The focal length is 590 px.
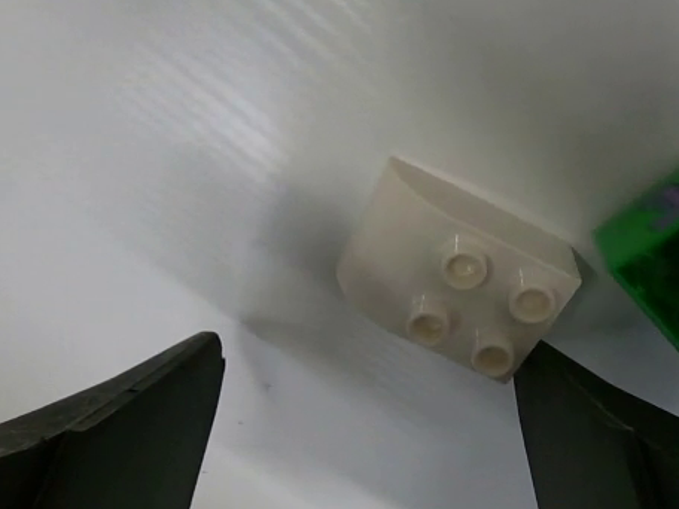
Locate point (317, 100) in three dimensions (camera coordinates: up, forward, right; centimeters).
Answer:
(3.4, 13.2, -0.5)

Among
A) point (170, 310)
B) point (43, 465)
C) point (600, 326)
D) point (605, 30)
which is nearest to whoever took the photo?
point (43, 465)

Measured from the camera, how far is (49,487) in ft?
0.257

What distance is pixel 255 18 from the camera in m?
0.127

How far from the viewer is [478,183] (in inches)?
5.17

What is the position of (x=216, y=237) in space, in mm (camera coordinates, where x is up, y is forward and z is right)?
(4, 153, -31)

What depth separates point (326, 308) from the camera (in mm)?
155

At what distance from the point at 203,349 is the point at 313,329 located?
0.032m

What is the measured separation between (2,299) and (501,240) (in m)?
0.146

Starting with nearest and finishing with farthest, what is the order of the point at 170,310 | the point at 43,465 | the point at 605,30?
the point at 43,465
the point at 605,30
the point at 170,310

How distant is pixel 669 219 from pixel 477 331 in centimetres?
4.5

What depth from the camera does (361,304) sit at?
0.133 metres

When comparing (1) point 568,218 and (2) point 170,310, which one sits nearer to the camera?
(1) point 568,218

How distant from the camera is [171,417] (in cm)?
11.9

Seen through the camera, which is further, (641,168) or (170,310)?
(170,310)

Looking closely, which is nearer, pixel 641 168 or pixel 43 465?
pixel 43 465

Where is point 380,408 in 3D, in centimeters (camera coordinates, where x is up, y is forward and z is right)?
(-4.4, 16.5, 1.2)

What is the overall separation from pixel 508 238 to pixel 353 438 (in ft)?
0.278

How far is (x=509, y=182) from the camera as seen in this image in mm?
130

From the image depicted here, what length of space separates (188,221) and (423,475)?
0.330 feet

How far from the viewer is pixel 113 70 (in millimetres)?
140

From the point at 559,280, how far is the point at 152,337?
0.377ft

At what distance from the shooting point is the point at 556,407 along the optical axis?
10.8 centimetres
